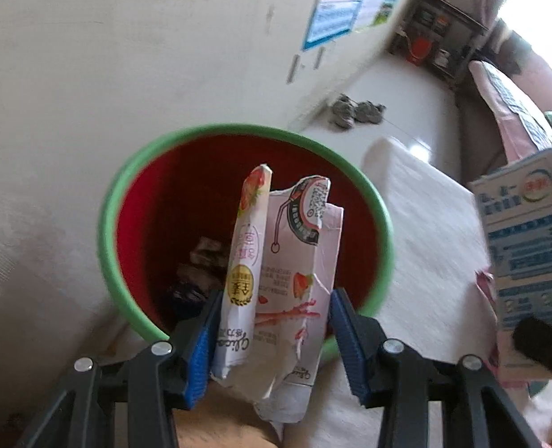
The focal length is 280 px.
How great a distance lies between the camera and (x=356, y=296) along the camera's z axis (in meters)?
0.21

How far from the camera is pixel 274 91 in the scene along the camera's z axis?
617 mm

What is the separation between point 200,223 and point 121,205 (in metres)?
0.15

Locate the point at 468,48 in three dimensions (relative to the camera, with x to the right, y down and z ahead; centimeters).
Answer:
(173.9, -160.9, 164.9)

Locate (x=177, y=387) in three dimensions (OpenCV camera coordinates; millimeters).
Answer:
(-29, 47, 66)

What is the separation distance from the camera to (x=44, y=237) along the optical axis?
244mm

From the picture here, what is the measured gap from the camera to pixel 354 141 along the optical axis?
1.06 meters

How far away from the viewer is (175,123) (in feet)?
1.23

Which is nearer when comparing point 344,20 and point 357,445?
point 357,445

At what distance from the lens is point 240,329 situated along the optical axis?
0.09 meters

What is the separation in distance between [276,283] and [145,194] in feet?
0.62

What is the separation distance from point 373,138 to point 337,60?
0.38 metres

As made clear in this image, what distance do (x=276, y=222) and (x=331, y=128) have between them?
3.466 ft

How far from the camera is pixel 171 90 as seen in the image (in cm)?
32.2

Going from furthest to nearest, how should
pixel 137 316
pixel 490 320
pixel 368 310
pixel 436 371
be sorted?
1. pixel 490 320
2. pixel 368 310
3. pixel 137 316
4. pixel 436 371

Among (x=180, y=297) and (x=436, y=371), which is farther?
(x=180, y=297)

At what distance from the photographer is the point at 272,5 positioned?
368 millimetres

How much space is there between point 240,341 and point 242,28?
0.44 m

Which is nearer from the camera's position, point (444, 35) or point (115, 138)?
point (115, 138)

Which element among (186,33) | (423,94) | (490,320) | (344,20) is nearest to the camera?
(490,320)

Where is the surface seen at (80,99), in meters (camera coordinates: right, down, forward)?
(-0.197, -0.125, 0.203)

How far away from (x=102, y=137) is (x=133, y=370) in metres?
0.29

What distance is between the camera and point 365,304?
18.8 cm
